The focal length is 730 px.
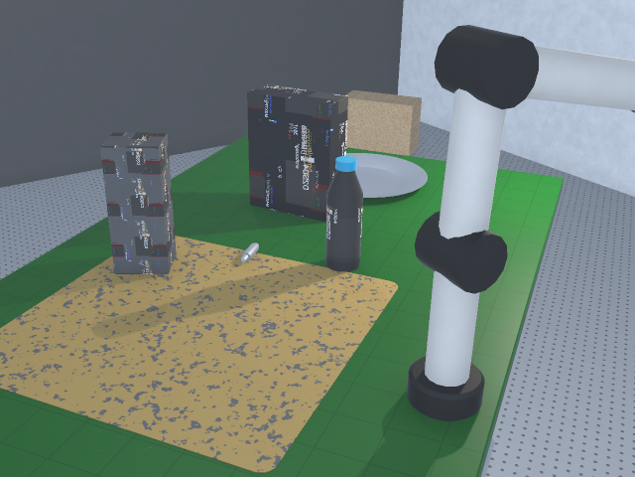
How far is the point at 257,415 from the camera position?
778mm

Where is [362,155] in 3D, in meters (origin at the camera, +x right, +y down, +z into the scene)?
(0.094, -0.172, 1.521)

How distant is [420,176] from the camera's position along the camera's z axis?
4.640 feet

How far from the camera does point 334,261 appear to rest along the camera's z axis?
1074mm

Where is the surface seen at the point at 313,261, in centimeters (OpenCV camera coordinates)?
(-0.7, 3.5, 110.8)

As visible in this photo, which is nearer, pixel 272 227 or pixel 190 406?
pixel 190 406

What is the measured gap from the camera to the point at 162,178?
39.62 inches

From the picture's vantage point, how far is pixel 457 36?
65.2 centimetres

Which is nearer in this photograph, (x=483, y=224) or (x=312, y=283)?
(x=483, y=224)

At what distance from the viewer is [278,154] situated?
1236mm

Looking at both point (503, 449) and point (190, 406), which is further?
point (503, 449)

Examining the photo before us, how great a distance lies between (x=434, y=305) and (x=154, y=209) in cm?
45.1

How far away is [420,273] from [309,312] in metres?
0.200

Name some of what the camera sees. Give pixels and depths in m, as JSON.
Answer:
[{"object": "bottle", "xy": [344, 218], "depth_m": 1.041}, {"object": "box", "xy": [139, 202], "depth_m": 1.012}]

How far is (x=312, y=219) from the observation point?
4.112ft

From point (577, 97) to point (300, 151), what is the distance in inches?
23.36

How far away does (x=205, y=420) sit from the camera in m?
0.769

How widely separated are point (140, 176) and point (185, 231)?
0.219 m
